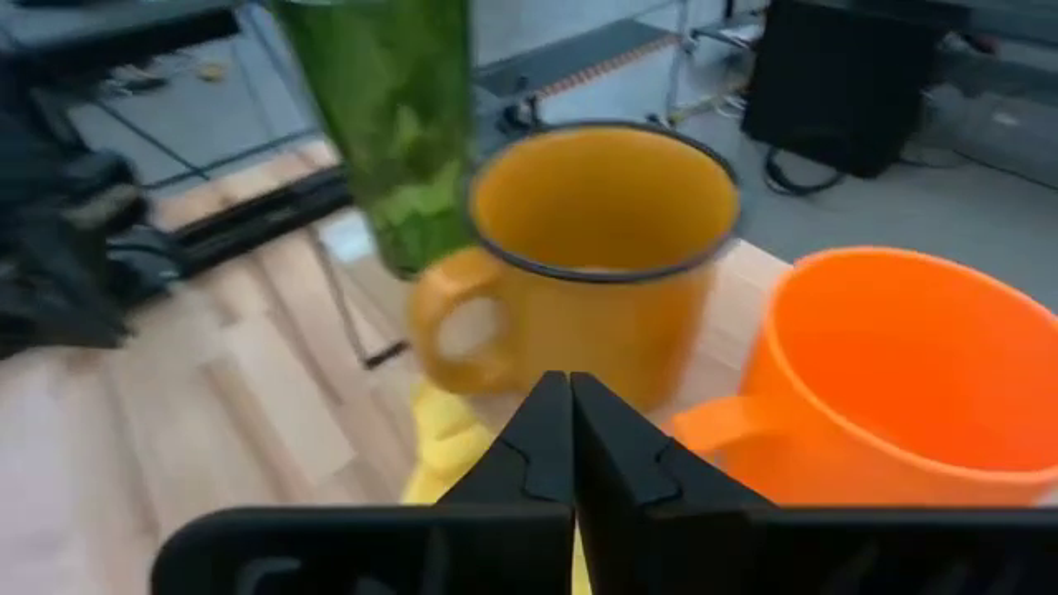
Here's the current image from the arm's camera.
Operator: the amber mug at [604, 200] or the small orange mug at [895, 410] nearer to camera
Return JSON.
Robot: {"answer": "small orange mug"}
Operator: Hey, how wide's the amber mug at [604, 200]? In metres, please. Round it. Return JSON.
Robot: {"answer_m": 0.09}
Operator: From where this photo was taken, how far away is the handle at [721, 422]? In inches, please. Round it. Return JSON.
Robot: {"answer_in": 6}
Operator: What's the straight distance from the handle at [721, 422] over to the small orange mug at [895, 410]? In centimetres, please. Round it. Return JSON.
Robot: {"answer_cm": 9}
